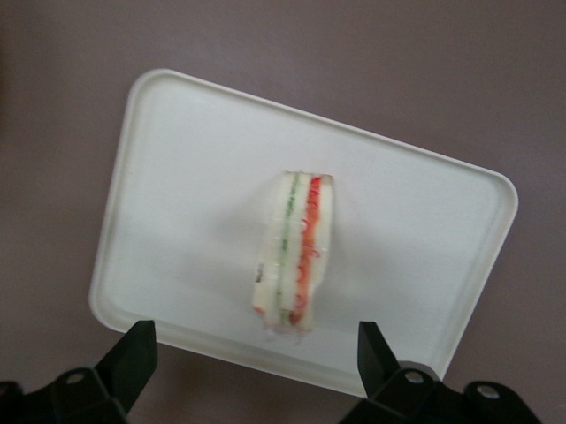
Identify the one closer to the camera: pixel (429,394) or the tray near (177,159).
pixel (429,394)
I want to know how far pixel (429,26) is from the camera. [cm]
30 centimeters
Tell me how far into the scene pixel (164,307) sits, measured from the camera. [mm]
360 millimeters
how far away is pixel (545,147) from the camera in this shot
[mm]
321 millimeters
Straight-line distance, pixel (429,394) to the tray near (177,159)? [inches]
12 inches
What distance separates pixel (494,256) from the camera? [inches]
13 inches
